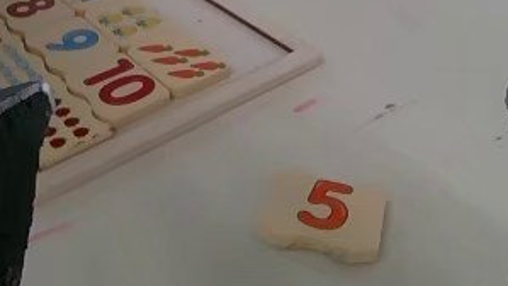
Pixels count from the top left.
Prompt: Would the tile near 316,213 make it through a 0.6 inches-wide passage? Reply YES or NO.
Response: NO

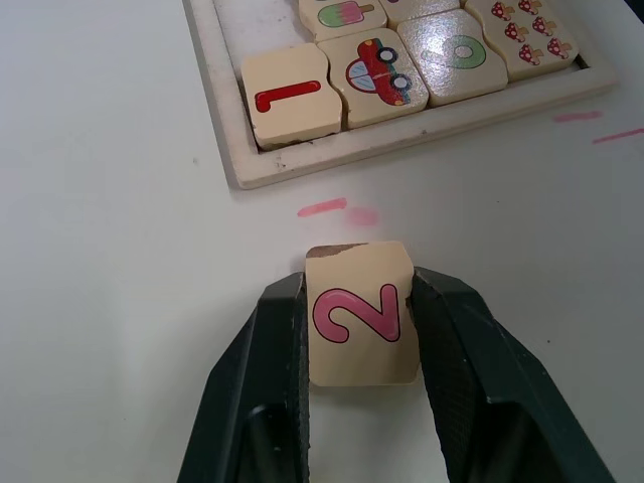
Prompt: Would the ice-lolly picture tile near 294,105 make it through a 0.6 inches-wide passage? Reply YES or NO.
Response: NO

